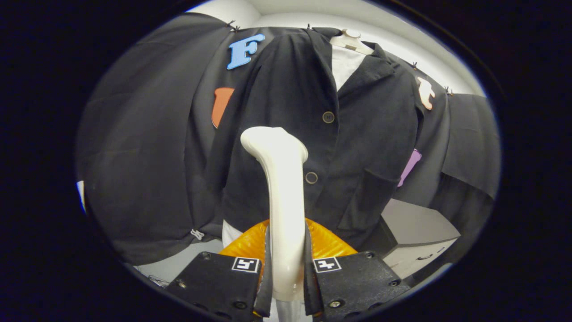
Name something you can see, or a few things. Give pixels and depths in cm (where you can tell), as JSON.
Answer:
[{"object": "white garment", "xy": [344, 67], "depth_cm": 21.0}, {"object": "dark jacket", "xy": [366, 134], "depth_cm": 21.8}, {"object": "grey cabinet", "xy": [418, 237]}, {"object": "patch pocket", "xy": [362, 201], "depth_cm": 23.9}, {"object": "white ceiling", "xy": [402, 40]}, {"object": "pale hanger", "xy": [351, 40]}]

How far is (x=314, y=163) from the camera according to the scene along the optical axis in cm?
22.5

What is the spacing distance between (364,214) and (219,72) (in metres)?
1.051

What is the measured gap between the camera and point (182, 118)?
0.612 metres

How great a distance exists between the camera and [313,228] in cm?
11.3

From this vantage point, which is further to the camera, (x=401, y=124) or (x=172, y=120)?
(x=172, y=120)

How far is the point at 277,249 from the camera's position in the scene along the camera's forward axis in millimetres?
91

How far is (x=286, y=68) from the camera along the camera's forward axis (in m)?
0.201

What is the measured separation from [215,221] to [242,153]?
1115 mm

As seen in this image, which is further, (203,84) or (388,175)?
(203,84)

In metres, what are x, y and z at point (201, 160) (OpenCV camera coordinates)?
(-0.580, -0.018, 0.819)

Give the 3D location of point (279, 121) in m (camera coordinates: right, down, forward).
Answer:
(-0.016, -0.074, 0.217)

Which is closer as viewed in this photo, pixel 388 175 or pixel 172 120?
pixel 388 175

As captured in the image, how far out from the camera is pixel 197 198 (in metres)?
0.873

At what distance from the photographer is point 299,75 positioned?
0.199 m

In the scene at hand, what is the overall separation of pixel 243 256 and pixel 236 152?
0.202 meters

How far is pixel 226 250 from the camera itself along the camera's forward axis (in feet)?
0.244

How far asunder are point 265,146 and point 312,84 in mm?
156
